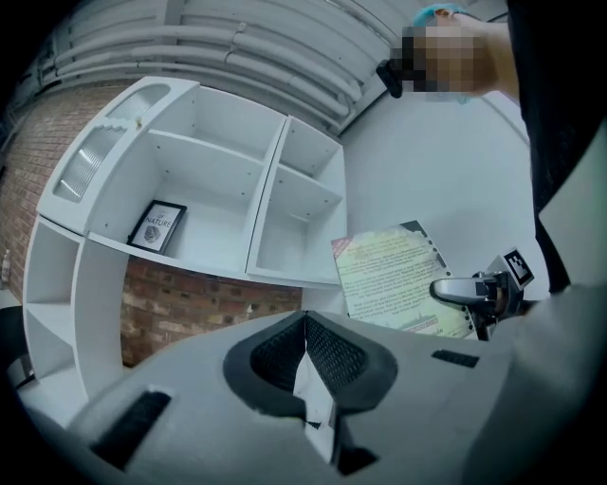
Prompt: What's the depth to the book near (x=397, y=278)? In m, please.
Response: 0.178 m

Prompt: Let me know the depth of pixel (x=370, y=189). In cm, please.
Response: 83.4 cm

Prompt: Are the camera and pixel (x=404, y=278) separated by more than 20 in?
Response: no

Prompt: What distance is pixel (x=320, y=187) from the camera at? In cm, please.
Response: 45.2 cm

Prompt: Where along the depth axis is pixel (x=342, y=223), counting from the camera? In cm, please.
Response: 47.4 cm

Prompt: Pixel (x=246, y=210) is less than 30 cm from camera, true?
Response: no

